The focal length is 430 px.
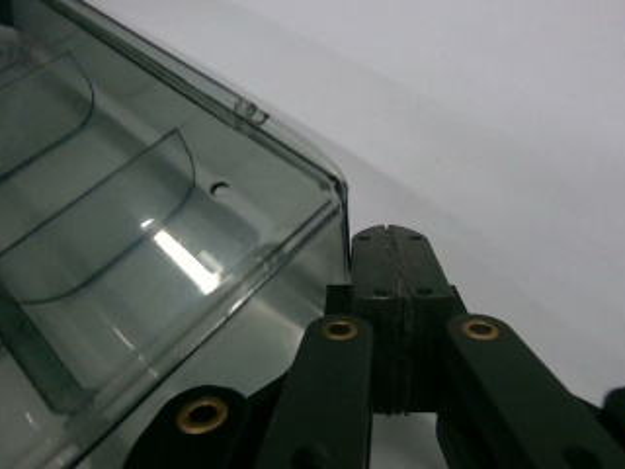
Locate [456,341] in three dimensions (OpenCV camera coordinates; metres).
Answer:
(0.022, 0.016, 0.062)

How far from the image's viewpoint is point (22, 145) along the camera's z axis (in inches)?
6.32

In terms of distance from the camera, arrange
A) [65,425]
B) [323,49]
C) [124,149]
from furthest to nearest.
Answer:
[323,49], [124,149], [65,425]

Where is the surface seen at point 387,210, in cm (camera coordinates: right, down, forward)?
(2.3, -0.7, 12.8)

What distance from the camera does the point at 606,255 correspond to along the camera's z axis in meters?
0.110

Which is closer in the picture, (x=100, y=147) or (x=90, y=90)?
(x=100, y=147)

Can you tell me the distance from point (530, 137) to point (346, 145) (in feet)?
0.202

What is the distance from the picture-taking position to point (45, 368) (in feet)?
0.324

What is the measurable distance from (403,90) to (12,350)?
140 mm

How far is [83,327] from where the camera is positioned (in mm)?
104

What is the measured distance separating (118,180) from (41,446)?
0.255 feet

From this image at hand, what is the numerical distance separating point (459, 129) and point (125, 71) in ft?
0.449

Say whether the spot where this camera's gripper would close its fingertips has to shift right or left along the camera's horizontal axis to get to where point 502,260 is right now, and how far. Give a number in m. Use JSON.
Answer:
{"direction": "right", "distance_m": 0.034}

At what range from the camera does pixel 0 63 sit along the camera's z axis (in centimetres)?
18.9

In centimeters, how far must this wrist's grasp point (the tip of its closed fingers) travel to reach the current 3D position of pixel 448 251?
2.1

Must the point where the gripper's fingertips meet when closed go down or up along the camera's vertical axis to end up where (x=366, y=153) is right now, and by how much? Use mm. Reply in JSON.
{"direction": "up", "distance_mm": 34}

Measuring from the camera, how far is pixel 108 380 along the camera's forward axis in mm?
95

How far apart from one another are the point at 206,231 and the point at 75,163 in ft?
0.213

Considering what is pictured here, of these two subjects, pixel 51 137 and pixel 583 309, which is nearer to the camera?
pixel 583 309

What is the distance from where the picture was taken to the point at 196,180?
13.2 centimetres

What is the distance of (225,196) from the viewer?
0.125m

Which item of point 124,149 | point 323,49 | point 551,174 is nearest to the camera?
point 551,174

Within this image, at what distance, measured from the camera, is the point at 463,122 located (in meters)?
0.143

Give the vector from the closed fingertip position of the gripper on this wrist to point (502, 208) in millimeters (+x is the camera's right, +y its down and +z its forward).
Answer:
(38, -14, 11)

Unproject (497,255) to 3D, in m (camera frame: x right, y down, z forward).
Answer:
(0.052, 0.006, 0.115)

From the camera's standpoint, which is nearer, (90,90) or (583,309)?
(583,309)
